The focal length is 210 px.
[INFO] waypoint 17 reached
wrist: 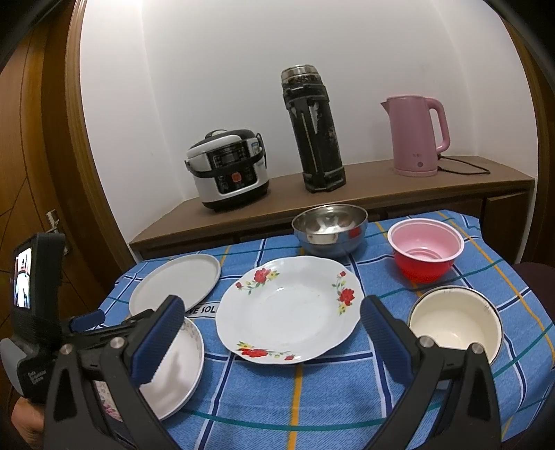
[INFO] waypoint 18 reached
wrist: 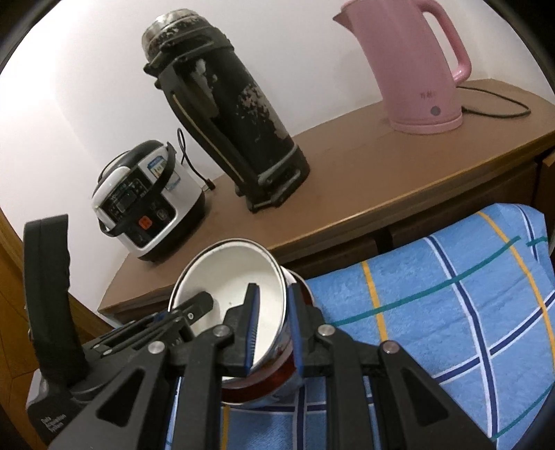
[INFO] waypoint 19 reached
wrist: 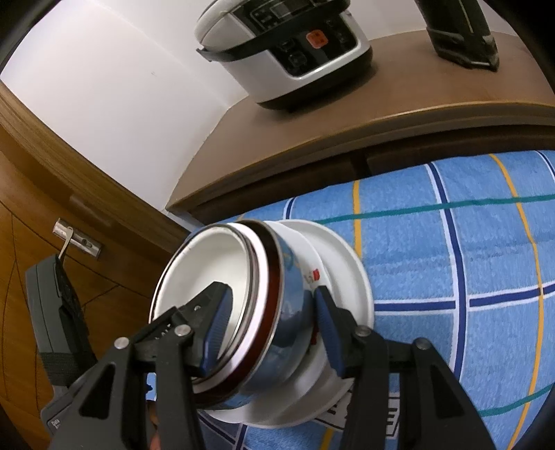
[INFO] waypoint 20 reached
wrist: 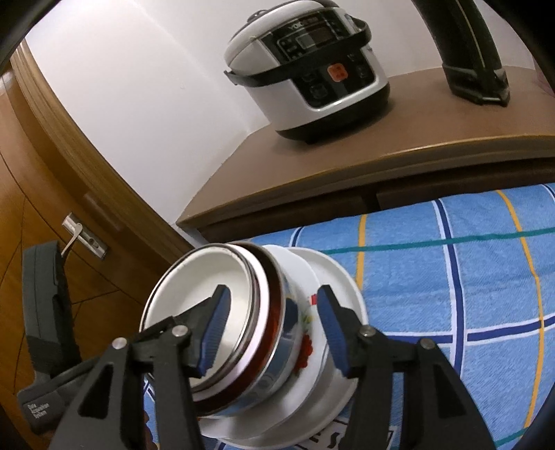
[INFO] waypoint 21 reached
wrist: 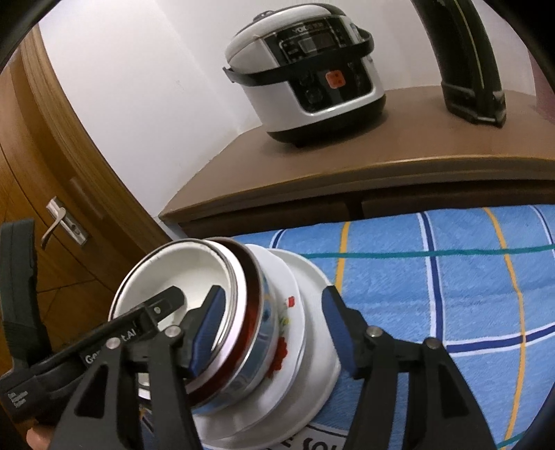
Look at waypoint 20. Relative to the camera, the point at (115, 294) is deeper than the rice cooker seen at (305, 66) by 0.269 meters.
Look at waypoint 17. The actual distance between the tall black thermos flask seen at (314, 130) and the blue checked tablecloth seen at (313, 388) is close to 0.477 meters.
